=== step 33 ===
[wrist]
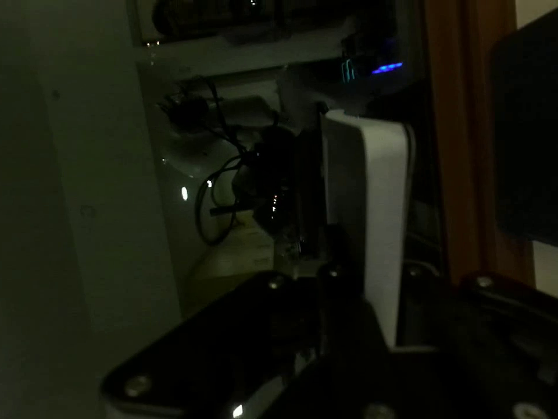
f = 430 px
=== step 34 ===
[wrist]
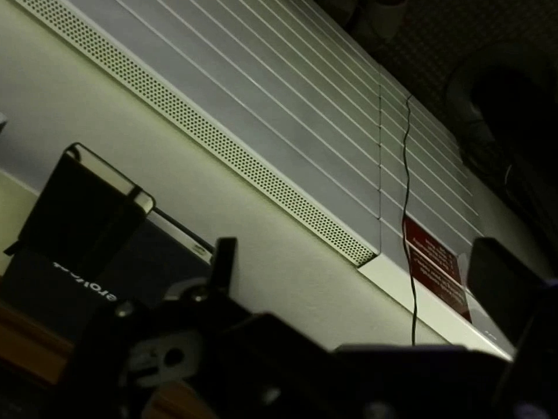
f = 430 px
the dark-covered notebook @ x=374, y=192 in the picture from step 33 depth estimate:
0.12 m
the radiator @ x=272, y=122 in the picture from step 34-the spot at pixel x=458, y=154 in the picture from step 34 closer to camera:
the radiator @ x=272, y=122 in the picture from step 34
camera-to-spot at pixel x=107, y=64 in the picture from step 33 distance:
4.04 m
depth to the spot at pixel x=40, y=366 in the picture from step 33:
3.25 m
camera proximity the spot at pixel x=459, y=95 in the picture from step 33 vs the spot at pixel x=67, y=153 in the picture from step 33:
the spot at pixel x=459, y=95 in the picture from step 33
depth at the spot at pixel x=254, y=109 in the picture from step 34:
0.57 m
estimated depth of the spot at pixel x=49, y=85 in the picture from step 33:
4.01 m
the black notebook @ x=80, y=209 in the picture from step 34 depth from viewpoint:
0.31 m
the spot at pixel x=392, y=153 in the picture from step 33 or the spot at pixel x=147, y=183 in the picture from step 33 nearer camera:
the spot at pixel x=392, y=153 in the picture from step 33
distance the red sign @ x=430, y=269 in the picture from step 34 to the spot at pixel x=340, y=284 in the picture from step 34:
0.15 m
